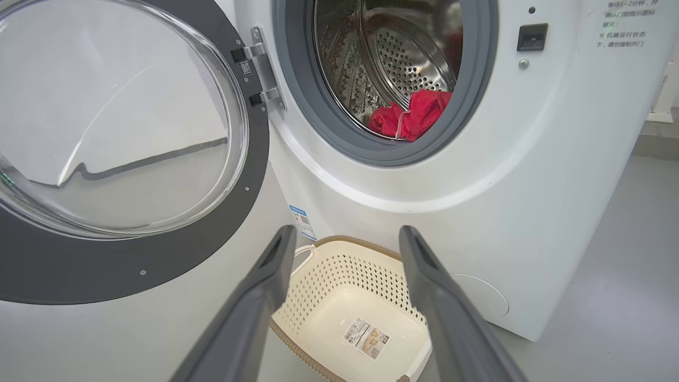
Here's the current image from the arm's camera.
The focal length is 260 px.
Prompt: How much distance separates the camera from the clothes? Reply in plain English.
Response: The camera sees the clothes at a depth of 16.6 inches.

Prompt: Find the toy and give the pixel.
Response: I can't spot any toy.

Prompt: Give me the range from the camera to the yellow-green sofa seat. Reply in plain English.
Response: I can't tell, because I don't see any yellow-green sofa seat.

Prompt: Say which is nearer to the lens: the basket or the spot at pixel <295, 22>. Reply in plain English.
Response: When the basket and the spot at pixel <295, 22> are compared by distance to the camera, the closer is the spot at pixel <295, 22>.

